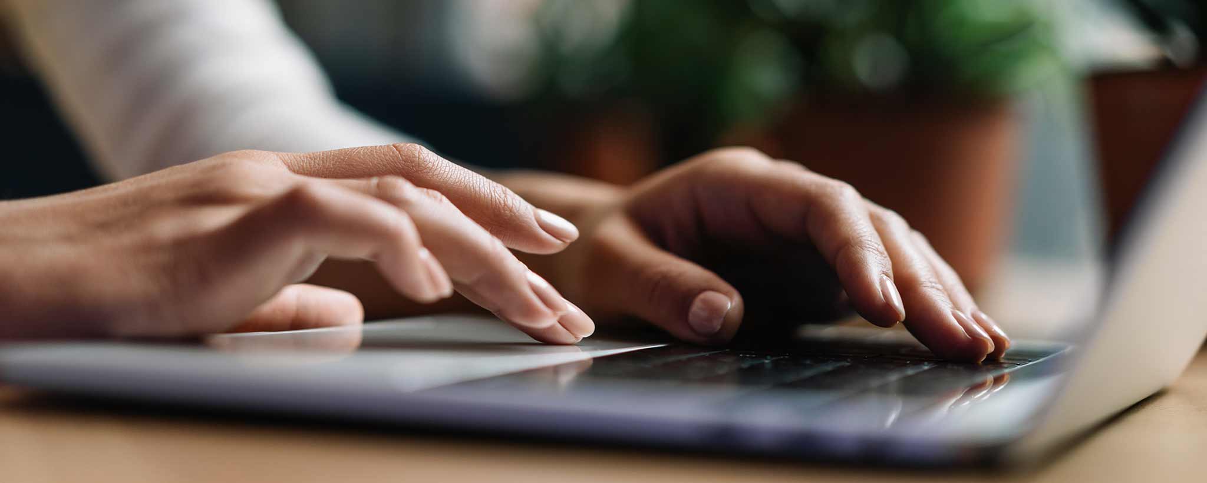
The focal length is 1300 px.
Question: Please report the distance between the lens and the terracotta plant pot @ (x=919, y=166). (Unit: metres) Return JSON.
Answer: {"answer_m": 0.591}

